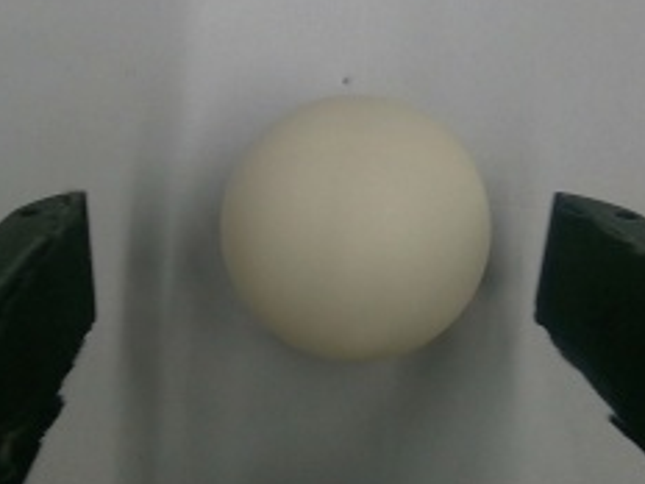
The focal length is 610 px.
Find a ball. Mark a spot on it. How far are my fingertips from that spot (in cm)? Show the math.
Where the fingertips would meet: at (315, 229), depth ≈ 11.4 cm
Ball: at (357, 232), depth ≈ 7.8 cm
Ahead = object depth - fingertip depth = 7.8 - 11.4 = -3.6 cm
Right of the fingertips ≈ 0.2 cm
Down from the fingertips ≈ -0.2 cm
Distance = sqrt(ahead^2 + right^2 + down^2) = sqrt((-3.6)^2 + 0.2^2 + (-0.2)^2) = 3.6 cm
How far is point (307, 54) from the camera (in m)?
0.117
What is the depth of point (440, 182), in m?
0.082
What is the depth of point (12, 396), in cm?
6.7
